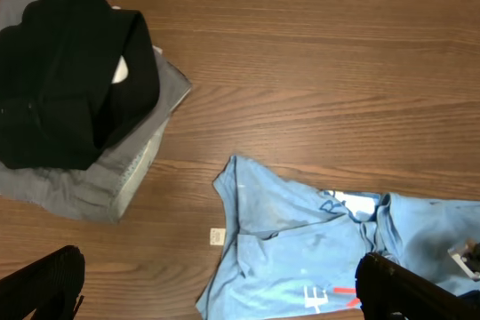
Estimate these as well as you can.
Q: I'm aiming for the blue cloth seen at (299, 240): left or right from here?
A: right
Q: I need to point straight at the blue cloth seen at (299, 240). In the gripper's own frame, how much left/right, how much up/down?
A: right 4.4 in and down 8.6 in
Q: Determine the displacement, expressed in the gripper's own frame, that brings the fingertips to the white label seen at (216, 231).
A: left 0.4 in, down 8.8 in and forward 11.2 in
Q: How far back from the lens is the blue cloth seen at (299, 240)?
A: 16.7 in
